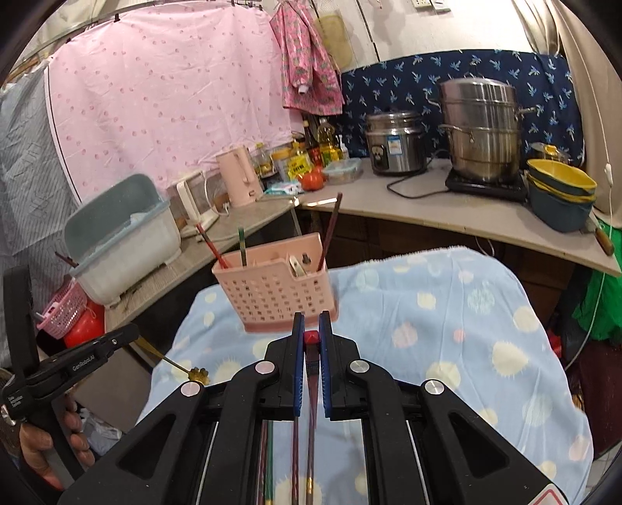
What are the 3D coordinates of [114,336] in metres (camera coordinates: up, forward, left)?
(-0.074, 0.168, 0.196)

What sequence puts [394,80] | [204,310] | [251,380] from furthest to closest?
[394,80], [204,310], [251,380]

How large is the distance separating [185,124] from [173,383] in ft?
3.121

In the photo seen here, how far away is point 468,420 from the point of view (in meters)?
0.043

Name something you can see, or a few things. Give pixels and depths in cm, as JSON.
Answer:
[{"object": "small spoon", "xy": [199, 376], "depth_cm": 36.8}]

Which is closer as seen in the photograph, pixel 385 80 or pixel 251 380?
pixel 251 380

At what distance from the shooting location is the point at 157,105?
0.663m

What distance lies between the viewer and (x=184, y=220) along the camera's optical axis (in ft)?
2.958

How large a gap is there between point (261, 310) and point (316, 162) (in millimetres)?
923

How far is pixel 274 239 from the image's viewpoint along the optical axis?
1056 mm

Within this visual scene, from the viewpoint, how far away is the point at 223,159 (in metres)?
0.860

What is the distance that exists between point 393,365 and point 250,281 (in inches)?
10.02

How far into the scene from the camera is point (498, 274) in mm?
342

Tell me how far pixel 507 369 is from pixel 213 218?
0.973m

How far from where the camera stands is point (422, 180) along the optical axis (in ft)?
2.635

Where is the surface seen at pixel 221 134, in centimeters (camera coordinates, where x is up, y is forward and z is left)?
(57.8, 92.8, 41.7)

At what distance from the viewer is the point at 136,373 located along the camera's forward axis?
0.566 metres

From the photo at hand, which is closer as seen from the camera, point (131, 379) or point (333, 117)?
point (131, 379)
